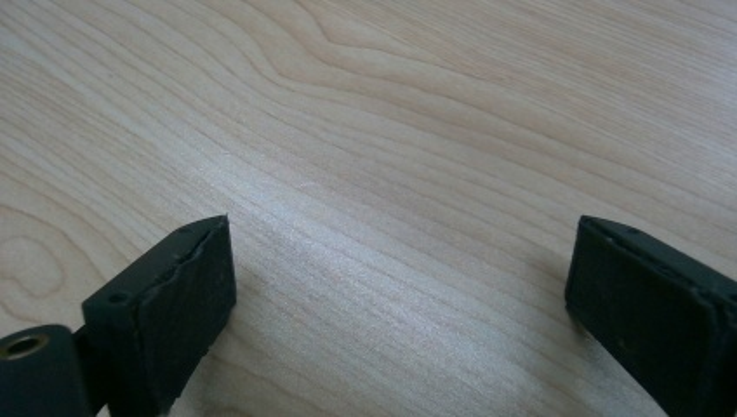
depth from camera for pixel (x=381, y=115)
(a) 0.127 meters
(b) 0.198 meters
(a) 0.127 meters
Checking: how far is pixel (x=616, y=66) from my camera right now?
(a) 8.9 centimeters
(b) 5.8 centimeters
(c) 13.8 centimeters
(c) 13.8 centimeters
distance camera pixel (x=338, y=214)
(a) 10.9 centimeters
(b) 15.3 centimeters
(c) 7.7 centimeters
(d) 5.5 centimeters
(a) 10.9 centimeters
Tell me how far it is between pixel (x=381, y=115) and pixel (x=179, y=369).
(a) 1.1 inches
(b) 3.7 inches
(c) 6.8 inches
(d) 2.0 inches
(b) 3.7 inches
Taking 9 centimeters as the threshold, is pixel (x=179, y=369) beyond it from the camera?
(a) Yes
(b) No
(b) No
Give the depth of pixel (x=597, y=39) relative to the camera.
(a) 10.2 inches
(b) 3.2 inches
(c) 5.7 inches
(c) 5.7 inches
